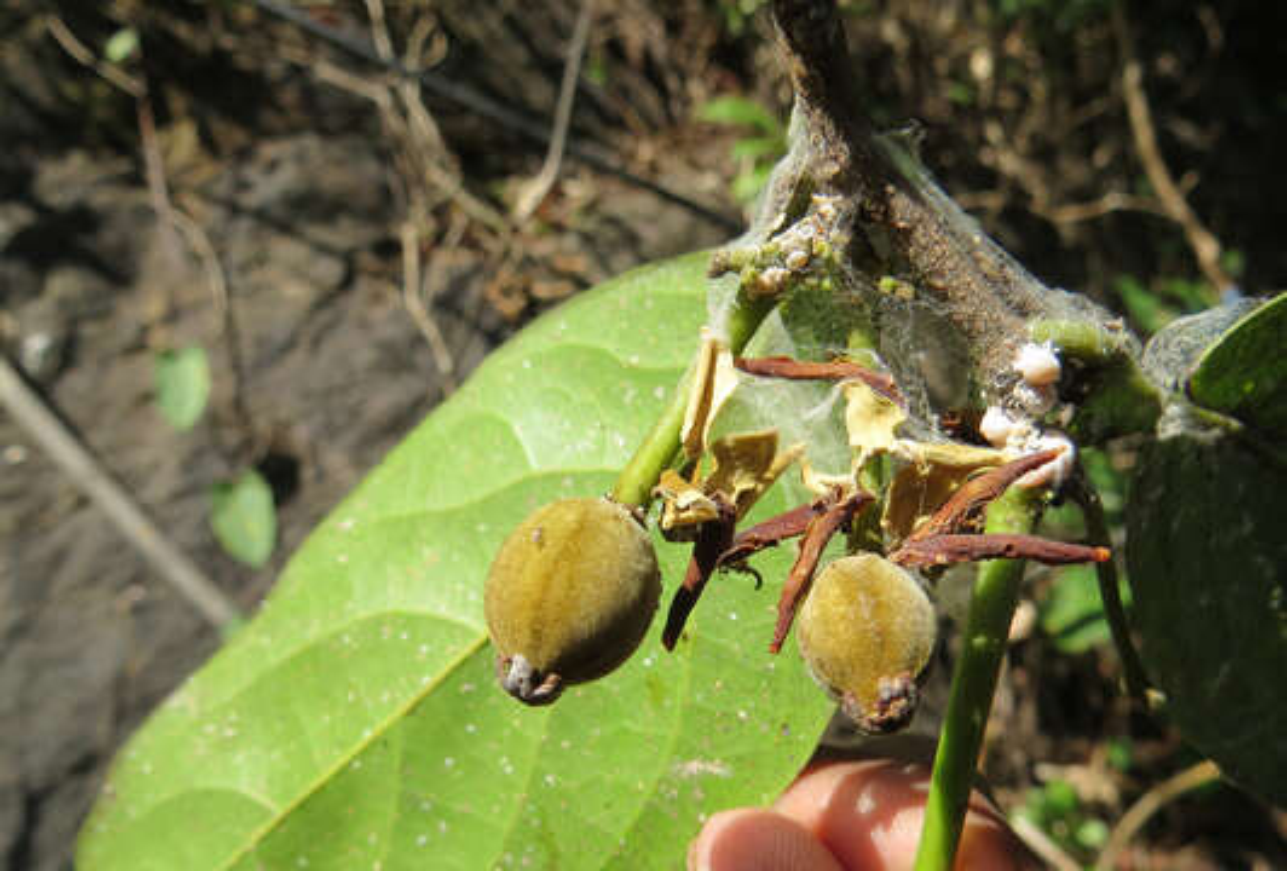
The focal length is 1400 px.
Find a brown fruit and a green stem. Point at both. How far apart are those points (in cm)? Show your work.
Brown fruit: at (569, 596), depth ≈ 15.0 cm
Green stem: at (1111, 591), depth ≈ 16.5 cm
Difference in the image plane ≈ 6.3 cm
Depth difference = 16.5 − 15.0 = 1.5 cm
Straight-line distance = √(difference in the image plane² + depth difference²) = √(6.3² + 1.5²) = 6.5 cm
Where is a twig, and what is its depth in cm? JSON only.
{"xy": [422, 306], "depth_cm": 35.1}
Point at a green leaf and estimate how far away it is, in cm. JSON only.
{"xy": [245, 518], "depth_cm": 33.2}
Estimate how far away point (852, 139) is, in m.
0.168
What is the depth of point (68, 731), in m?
0.325
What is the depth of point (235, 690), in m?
0.200
